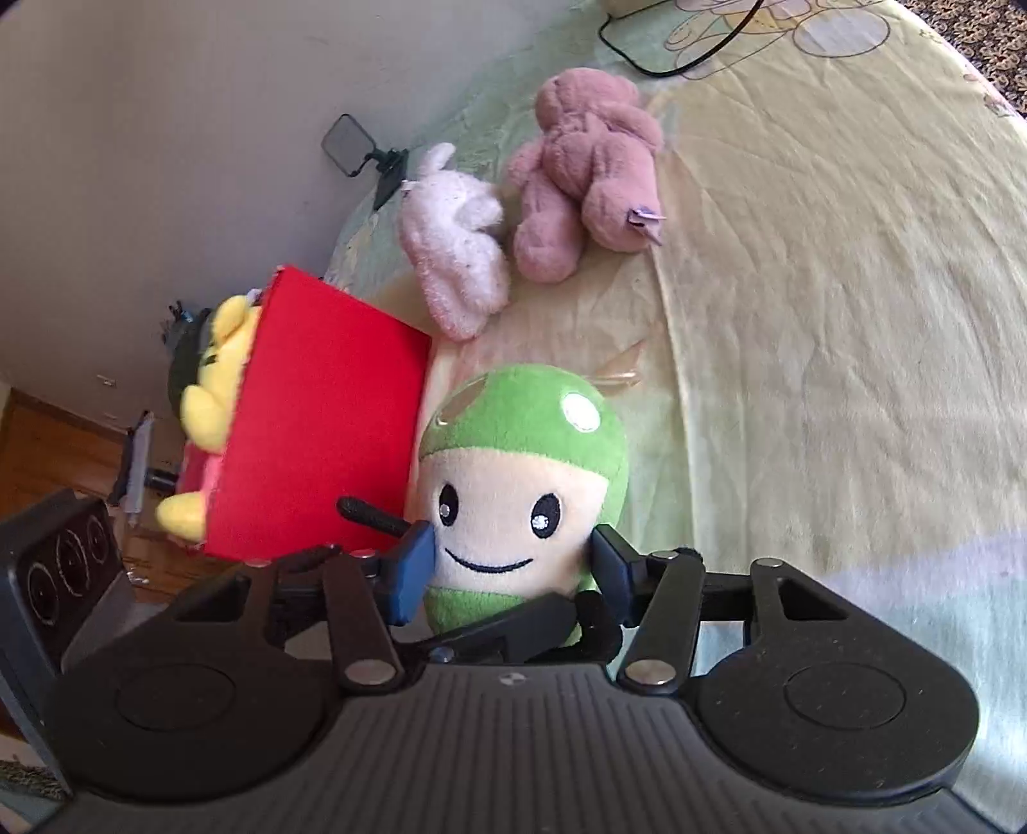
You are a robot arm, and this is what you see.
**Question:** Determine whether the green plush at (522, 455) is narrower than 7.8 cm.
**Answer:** Yes.

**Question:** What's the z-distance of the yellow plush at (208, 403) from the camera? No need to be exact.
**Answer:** 25 cm.

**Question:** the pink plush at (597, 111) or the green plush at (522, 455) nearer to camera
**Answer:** The green plush.

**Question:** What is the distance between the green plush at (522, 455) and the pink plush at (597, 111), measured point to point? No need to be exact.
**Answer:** 23 cm.

